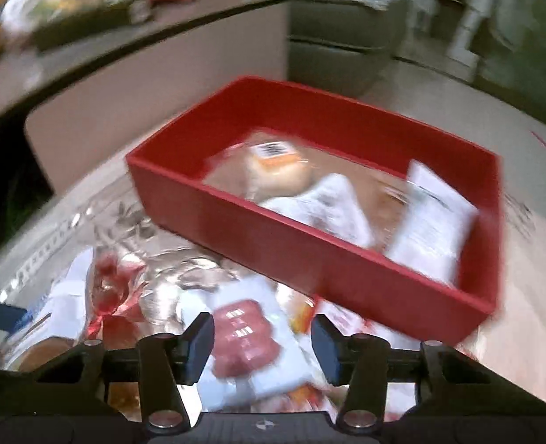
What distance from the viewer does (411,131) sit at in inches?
11.39

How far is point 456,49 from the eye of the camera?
1.71 meters

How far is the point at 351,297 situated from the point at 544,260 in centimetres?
25.1

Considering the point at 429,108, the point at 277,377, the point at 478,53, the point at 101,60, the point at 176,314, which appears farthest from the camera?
the point at 478,53

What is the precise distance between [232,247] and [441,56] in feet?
7.24

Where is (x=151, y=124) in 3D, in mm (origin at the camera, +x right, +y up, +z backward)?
(-175, 144, -444)

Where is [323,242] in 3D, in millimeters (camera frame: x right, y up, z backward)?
(29, -12, -186)

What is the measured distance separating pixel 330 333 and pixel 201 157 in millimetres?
252

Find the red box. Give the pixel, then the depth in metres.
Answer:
[310,247], 0.196 metres

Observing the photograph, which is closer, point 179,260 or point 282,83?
point 179,260

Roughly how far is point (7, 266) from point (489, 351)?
462mm

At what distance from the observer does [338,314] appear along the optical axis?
216 millimetres

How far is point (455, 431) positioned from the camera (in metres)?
0.04

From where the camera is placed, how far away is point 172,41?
1.319 feet

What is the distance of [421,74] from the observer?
4.704ft

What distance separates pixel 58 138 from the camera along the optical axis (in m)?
0.31

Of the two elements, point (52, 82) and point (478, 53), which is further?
point (478, 53)

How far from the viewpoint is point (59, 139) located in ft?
1.04
